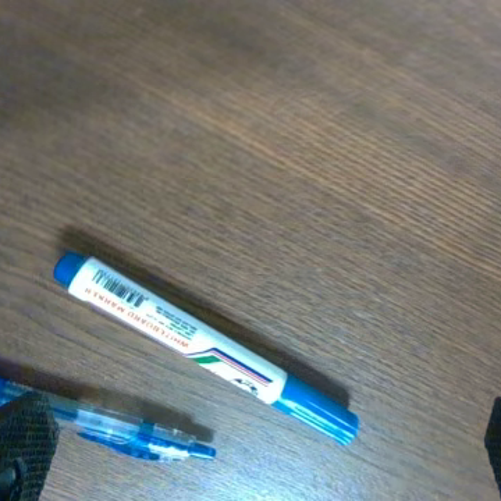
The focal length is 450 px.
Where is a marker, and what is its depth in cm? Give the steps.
Position in the image: (96, 284)
Endpoints: (59, 263), (357, 429)
Apparent span = √((357 - 59)² + (429 - 263)²) = 341 px
Real span ≈ 14.0 cm
Depth = focal length × real span / apparent span = 450 × 14.0 / 341 = 18.5 cm
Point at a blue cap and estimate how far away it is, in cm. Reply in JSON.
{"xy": [302, 402], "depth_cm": 18.8}
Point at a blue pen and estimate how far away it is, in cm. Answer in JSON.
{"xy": [152, 443], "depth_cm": 18.3}
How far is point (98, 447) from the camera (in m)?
0.188
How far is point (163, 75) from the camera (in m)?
0.188
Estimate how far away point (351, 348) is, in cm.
20.4
